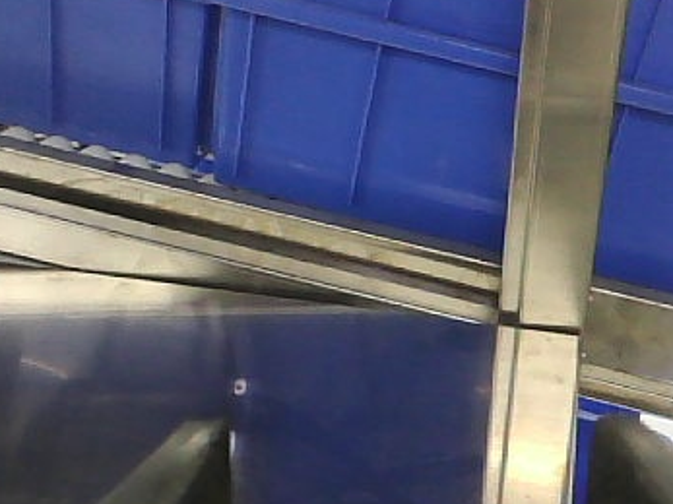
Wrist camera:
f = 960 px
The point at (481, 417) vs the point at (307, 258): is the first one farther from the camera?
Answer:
Nope.
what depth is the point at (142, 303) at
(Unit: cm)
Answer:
~73.4 cm.
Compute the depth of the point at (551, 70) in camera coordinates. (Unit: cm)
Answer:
~62.4 cm.
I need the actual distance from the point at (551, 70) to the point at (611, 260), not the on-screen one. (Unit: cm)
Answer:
~21.5 cm.
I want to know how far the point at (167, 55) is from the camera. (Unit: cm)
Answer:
~83.3 cm.
